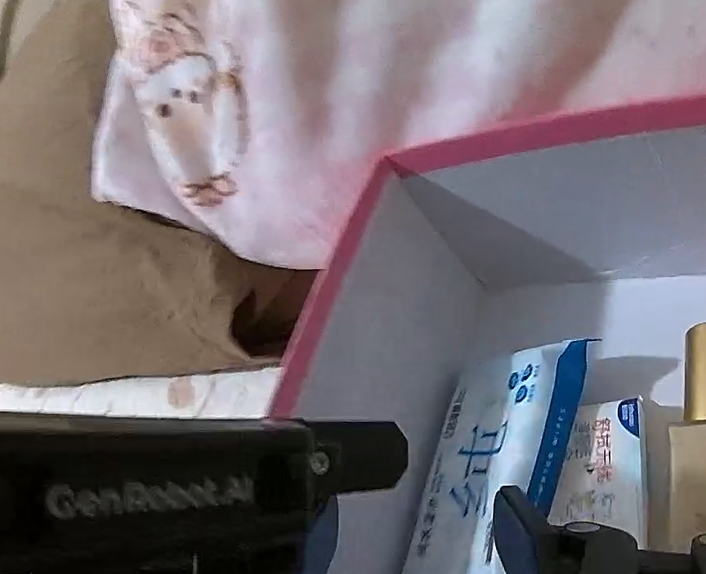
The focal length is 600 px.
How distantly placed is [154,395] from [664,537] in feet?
1.316

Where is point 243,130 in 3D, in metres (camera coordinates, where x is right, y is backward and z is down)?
(-0.060, -0.319, -0.086)

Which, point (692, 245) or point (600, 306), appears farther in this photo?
point (600, 306)

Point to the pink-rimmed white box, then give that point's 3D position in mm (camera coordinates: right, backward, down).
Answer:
[667, 114], at (115, -199, -68)

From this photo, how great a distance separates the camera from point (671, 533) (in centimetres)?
18.4

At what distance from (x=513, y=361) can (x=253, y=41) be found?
0.654 ft

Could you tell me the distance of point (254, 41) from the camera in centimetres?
28.5

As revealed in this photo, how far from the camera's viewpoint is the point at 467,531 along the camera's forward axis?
231 mm

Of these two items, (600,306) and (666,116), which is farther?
(600,306)

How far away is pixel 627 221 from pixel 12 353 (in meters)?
0.665

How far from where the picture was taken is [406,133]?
290 mm

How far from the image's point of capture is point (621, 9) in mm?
213

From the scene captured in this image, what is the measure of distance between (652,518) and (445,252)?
6.67 inches

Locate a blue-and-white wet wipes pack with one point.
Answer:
[487,478]

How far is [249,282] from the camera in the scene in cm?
39.8

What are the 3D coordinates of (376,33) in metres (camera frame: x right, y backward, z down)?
(0.009, -0.265, -0.118)

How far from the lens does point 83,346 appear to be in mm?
519

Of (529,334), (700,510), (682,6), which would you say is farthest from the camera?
(529,334)

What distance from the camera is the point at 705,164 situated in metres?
0.208
